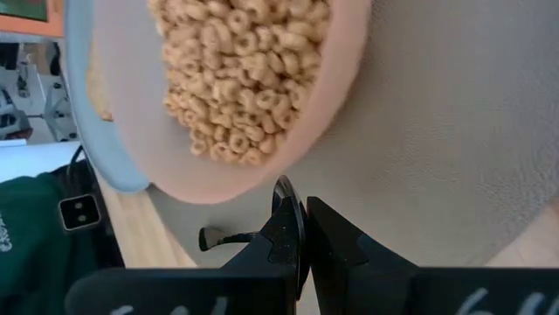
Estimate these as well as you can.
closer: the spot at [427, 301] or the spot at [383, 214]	spot at [427, 301]
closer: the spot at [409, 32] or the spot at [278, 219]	spot at [278, 219]
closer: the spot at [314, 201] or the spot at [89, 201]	spot at [314, 201]
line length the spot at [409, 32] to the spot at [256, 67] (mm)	73
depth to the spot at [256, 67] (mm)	129
